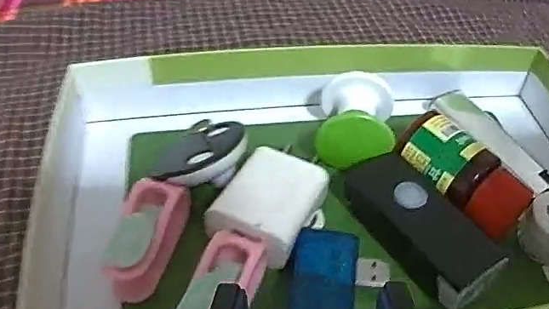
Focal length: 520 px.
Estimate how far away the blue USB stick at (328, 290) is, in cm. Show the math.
Real size ≈ 2.2 cm
Edges: (287, 287), (355, 293)
Apparent size = √((355 − 287)² + (293 − 287)²) = 68 px
Depth = focal length × real size ÷ apparent size = 520 × 2.2 ÷ 68 = 16.8 cm
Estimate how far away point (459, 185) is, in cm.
19.5
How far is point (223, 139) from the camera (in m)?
0.207
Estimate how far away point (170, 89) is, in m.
0.234
